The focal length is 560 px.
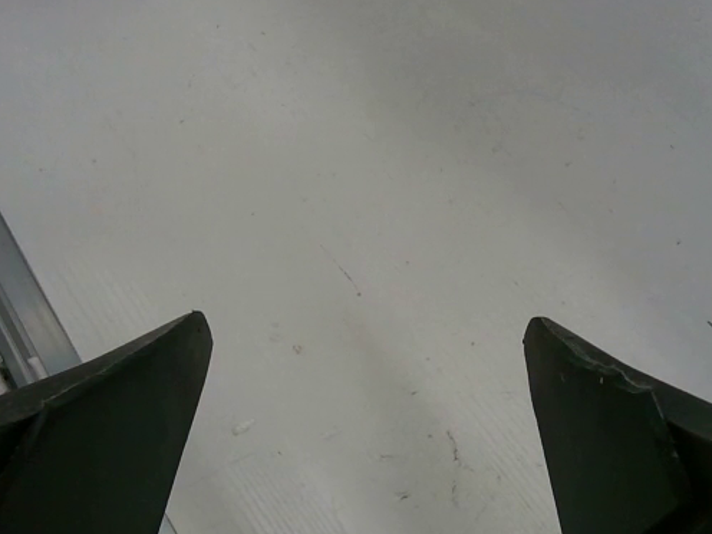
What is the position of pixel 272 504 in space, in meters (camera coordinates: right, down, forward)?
(-0.044, 0.125, 0.297)

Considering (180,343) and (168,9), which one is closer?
(180,343)

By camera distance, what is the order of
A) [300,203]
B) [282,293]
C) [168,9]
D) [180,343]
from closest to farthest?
1. [180,343]
2. [282,293]
3. [300,203]
4. [168,9]

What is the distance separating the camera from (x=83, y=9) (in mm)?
460

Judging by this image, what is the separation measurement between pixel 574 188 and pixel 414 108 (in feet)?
0.397

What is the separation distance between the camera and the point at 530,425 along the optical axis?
0.971ft

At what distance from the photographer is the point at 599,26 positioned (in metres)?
0.395

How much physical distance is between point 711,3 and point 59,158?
481 millimetres

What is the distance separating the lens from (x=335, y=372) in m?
0.320

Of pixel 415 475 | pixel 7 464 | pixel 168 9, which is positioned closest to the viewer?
pixel 7 464

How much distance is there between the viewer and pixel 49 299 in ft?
1.184

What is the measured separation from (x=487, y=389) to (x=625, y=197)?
151 millimetres

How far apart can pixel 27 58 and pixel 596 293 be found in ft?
1.473

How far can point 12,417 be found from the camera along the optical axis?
3.29 inches

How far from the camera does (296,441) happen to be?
12.12 inches

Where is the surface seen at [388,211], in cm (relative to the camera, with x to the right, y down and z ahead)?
(2.1, -3.5, 35.6)

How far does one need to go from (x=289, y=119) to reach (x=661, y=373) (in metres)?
0.284

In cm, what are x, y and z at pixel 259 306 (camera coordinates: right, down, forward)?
(-5.8, 2.4, 34.2)

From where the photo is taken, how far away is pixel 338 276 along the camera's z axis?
34.3 centimetres

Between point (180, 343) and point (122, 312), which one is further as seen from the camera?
point (122, 312)

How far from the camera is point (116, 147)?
0.401m

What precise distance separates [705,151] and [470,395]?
8.72 inches

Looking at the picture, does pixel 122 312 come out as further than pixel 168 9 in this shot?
No
